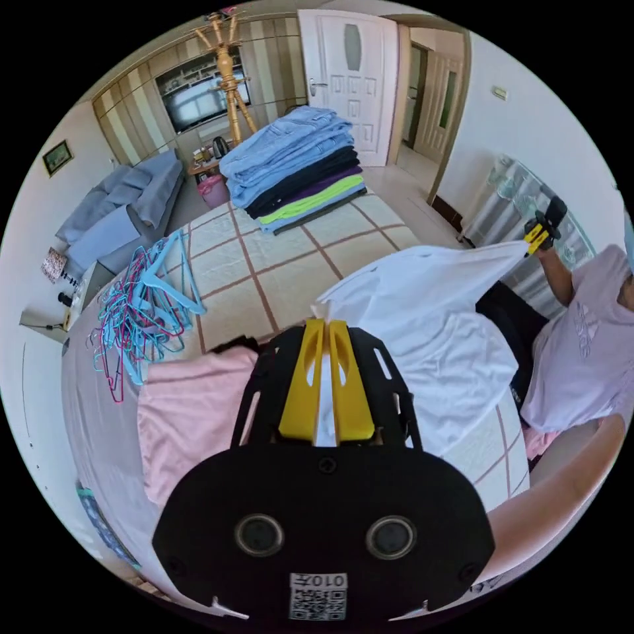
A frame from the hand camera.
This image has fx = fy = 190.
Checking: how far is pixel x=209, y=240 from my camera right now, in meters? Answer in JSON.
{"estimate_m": 0.534}

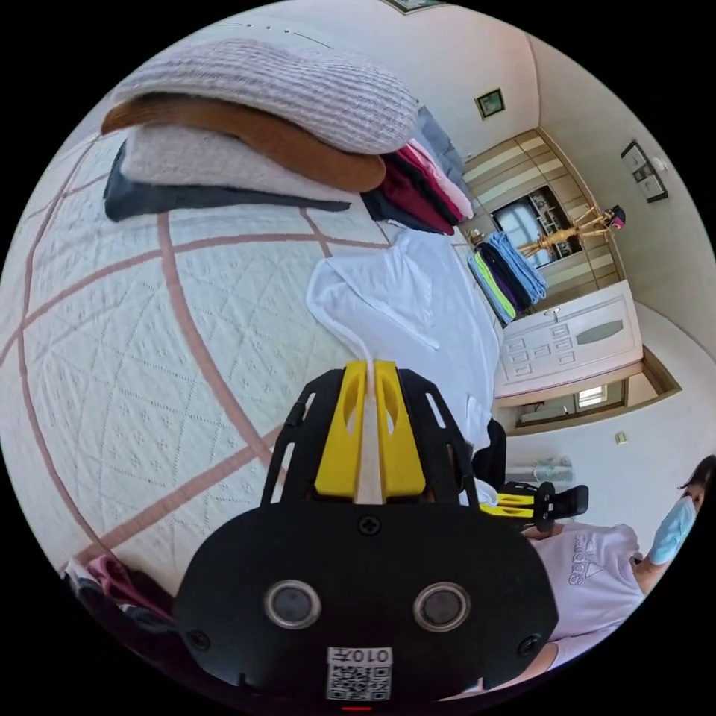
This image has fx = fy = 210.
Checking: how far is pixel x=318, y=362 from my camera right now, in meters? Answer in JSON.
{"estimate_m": 0.207}

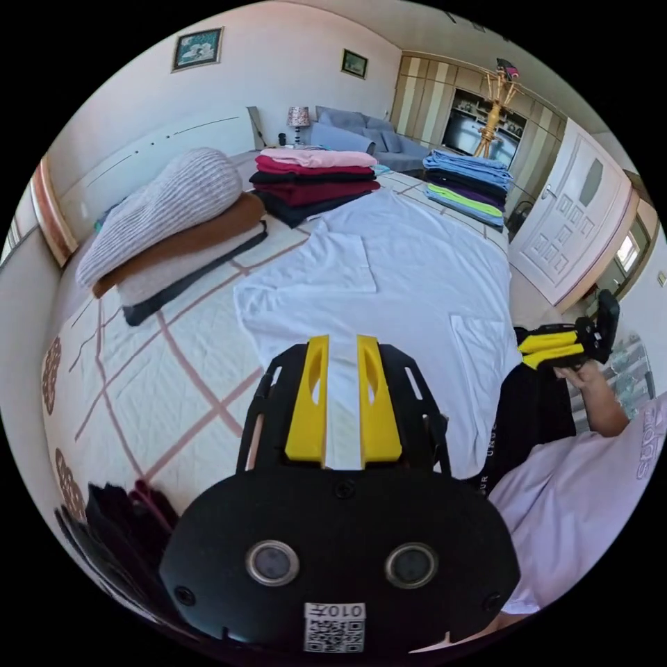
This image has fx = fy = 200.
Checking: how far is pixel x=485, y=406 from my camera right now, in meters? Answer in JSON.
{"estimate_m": 0.254}

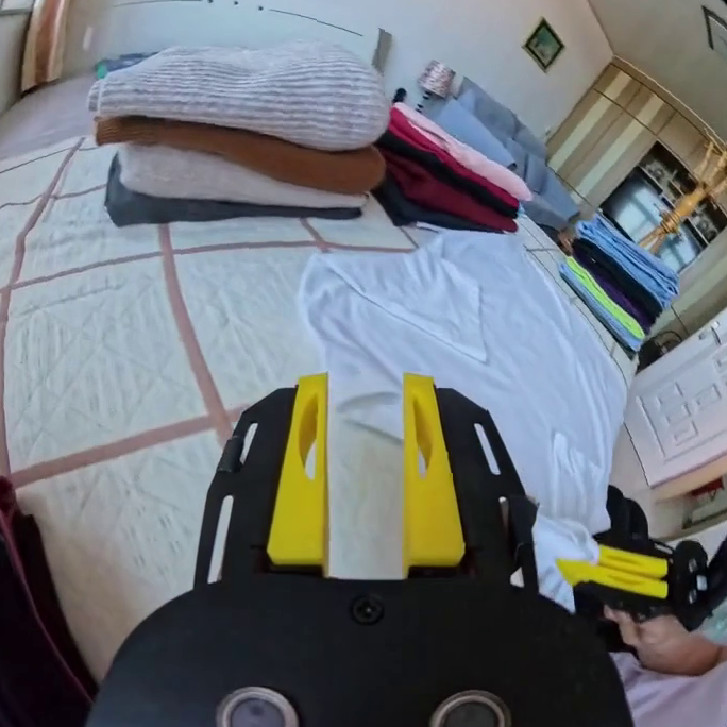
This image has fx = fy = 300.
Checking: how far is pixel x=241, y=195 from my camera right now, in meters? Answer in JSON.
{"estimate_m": 0.307}

